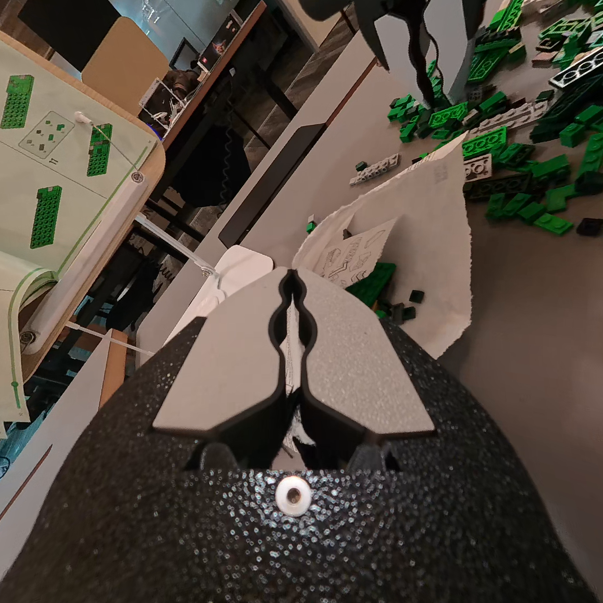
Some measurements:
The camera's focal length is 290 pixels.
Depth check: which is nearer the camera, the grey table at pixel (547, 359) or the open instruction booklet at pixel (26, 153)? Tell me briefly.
The nearer one is the grey table.

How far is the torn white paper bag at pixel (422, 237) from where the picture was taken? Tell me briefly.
0.171 m from the camera.

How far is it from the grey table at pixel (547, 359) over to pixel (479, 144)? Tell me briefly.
~0.172 m

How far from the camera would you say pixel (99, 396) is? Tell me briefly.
The depth is 0.426 m.

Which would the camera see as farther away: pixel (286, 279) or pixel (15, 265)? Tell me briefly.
Pixel (15, 265).

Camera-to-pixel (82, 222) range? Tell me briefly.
It's roughly 0.295 m from the lens.

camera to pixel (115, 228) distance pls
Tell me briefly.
Somewhere near 0.305 m.

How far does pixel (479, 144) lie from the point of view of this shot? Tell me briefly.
0.230 m from the camera.

